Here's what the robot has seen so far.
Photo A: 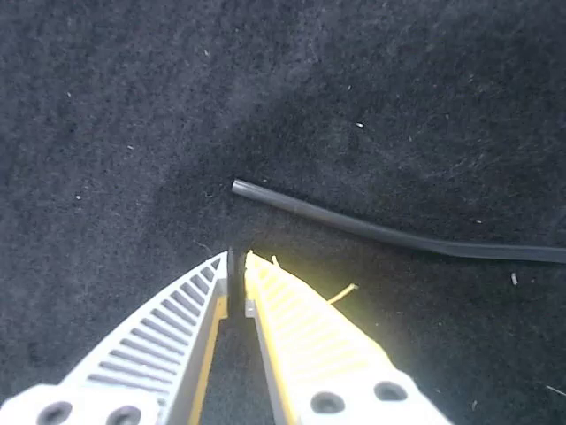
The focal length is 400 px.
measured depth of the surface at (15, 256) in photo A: 13cm
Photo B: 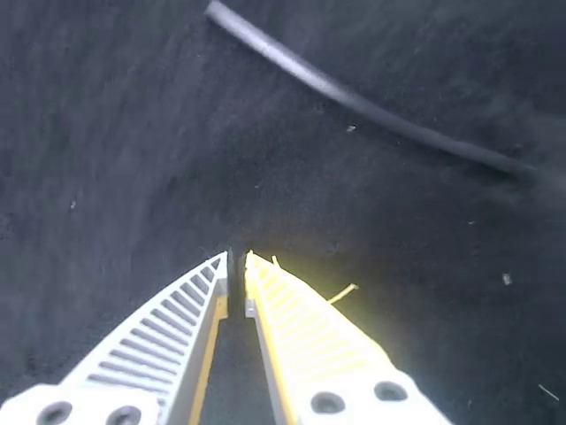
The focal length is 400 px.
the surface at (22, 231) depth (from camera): 13cm
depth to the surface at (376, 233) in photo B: 12cm
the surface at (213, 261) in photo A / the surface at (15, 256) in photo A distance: 6cm
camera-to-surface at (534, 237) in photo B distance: 12cm
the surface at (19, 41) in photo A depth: 12cm
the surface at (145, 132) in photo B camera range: 12cm
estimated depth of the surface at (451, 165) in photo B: 12cm
